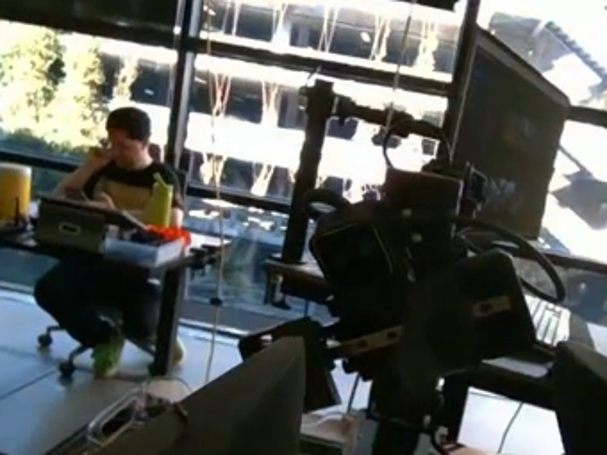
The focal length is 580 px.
camera-to-point at (8, 439) distance ... 2.27 m
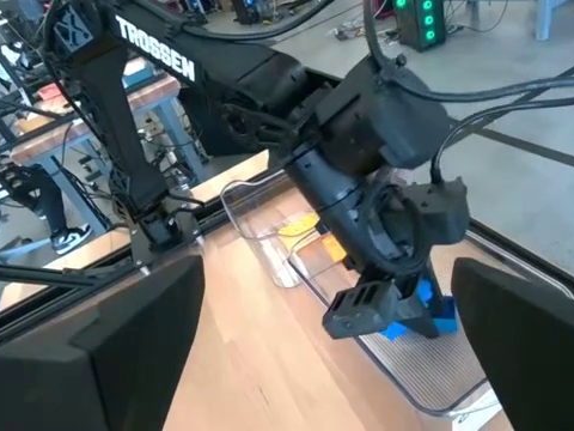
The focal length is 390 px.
camera-to-point at (267, 396) distance ... 0.41 m
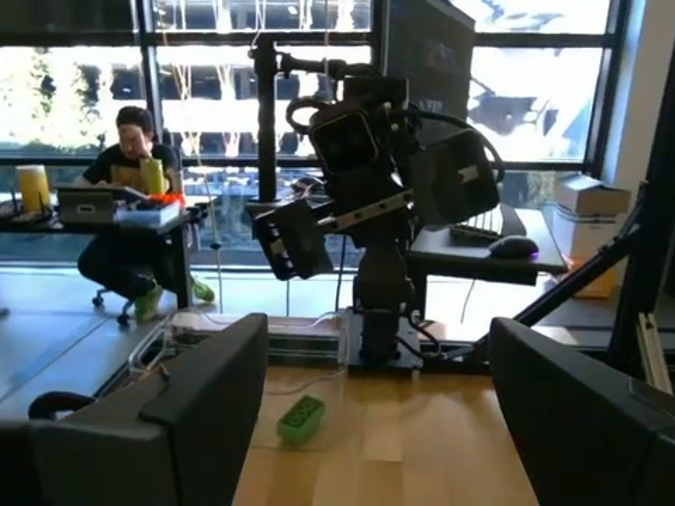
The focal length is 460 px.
camera-to-point at (26, 399) distance ... 2.03 m
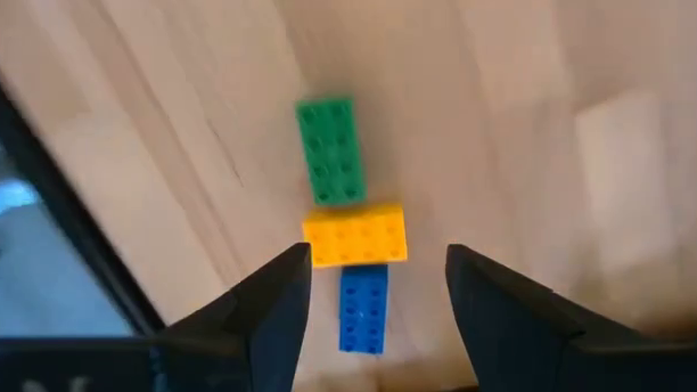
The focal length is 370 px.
camera-to-point at (199, 228) distance ... 0.24 m
